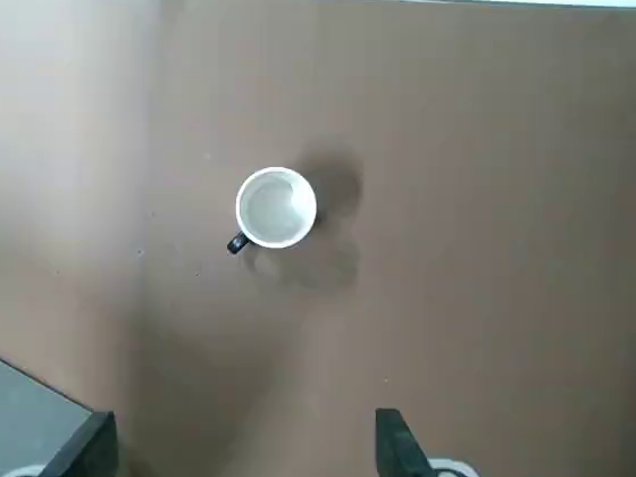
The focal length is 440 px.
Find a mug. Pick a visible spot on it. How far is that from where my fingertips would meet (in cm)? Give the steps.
Where the fingertips would meet: pixel (249, 413), depth ≈ 15.6 cm
Mug: pixel (276, 198), depth ≈ 59.4 cm
Ahead = object depth - fingertip depth = 59.4 - 15.6 = 43.8 cm
Right of the fingertips ≈ 1.2 cm
Down from the fingertips ≈ -13.8 cm
Total distance = √(ahead² + right² + down²) = √(43.8² + 1.2² + (-13.8)²) = 45.9 cm
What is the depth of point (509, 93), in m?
0.602
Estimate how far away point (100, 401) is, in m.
0.613
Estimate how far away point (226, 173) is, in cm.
59.8
